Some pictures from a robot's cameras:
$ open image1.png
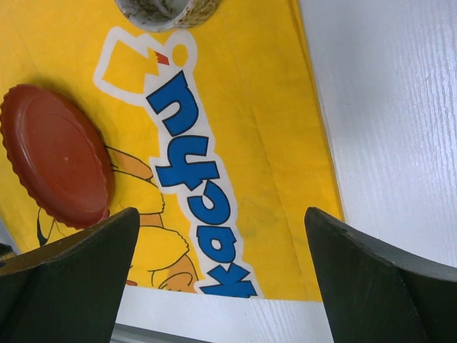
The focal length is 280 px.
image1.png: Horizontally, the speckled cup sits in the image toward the left.
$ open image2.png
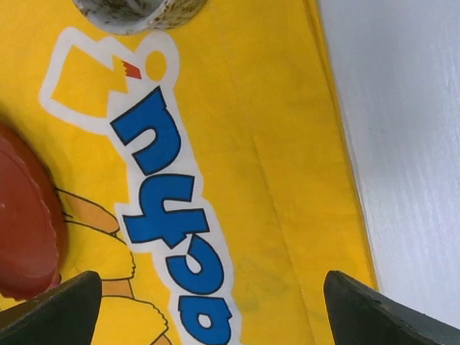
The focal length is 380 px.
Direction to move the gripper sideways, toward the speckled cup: left.
